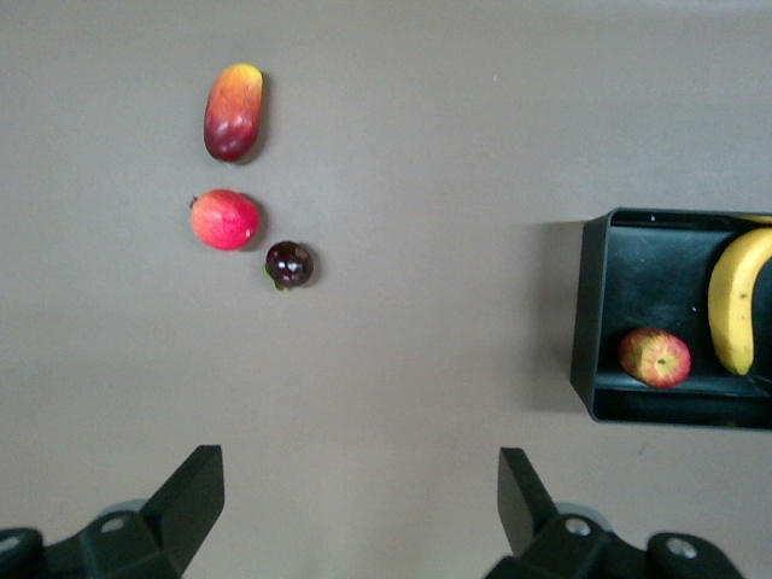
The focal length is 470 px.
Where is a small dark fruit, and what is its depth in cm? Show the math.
Position in the image: (287, 259)
Endpoints: (265, 265), (313, 265)
Apparent size = 313 − 265 = 48 px
Real size ≈ 5.8 cm
Distance from the camera = focal length × real size ÷ apparent size = 470 × 5.8 ÷ 48 = 56.8 cm
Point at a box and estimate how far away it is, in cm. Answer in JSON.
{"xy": [647, 264], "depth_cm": 59.9}
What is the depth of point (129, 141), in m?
0.628
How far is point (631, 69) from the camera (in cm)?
57.3
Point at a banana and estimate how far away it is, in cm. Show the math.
Position in the image: (743, 258)
Endpoints: (723, 364), (747, 232)
Apparent size = √((747 − 723)² + (364 − 232)²) = 134 px
Real size ≈ 16.7 cm
Distance from the camera = focal length × real size ÷ apparent size = 470 × 16.7 ÷ 134 = 58.6 cm
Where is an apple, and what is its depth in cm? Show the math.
Position in the image: (655, 356)
Endpoints: (642, 382), (669, 332)
Apparent size = √((669 − 642)² + (382 − 332)²) = 57 px
Real size ≈ 6.8 cm
Distance from the camera = focal length × real size ÷ apparent size = 470 × 6.8 ÷ 57 = 56.1 cm
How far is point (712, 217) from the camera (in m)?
0.514
